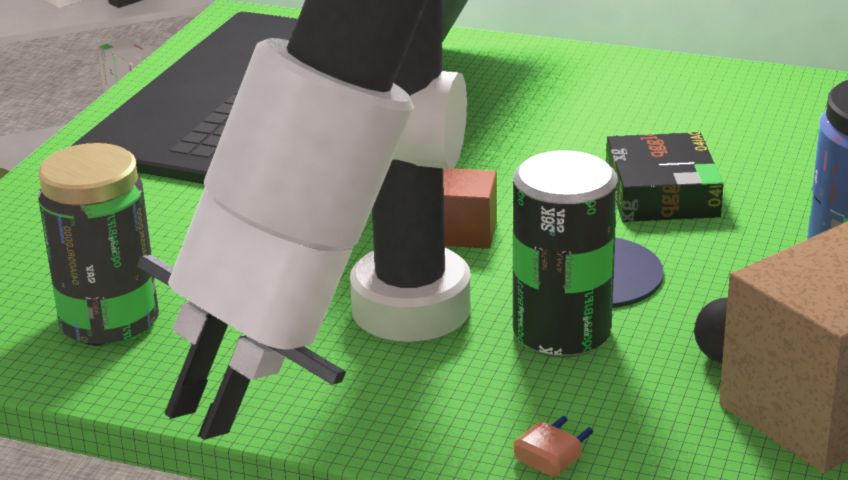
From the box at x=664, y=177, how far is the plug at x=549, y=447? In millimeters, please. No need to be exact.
about 325mm
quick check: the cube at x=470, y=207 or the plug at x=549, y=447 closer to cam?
the plug
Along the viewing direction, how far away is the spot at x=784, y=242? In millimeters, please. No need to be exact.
about 1189mm
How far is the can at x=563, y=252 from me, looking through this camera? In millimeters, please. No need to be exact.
about 1023mm
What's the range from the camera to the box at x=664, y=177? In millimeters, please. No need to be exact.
about 1216mm
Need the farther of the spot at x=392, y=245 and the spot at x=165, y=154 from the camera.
the spot at x=165, y=154
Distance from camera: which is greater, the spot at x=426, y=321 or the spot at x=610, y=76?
the spot at x=610, y=76
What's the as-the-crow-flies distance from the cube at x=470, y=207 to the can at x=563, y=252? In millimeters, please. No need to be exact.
about 165mm
